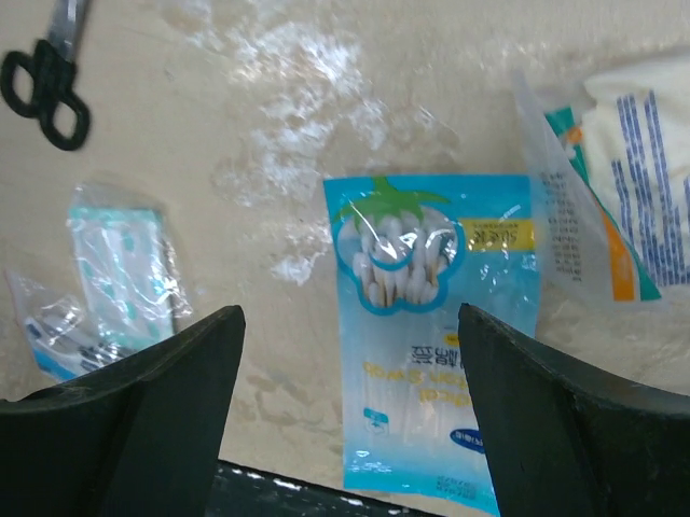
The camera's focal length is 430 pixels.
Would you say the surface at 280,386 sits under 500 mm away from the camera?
yes
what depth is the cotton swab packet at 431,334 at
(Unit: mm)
The depth is 196 mm.
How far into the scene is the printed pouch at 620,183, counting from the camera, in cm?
Looks like 16.1 cm.
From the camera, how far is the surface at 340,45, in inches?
7.1 in.
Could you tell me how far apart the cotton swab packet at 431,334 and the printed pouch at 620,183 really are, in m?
About 0.098 m, straight-line.
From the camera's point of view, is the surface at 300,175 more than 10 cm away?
yes
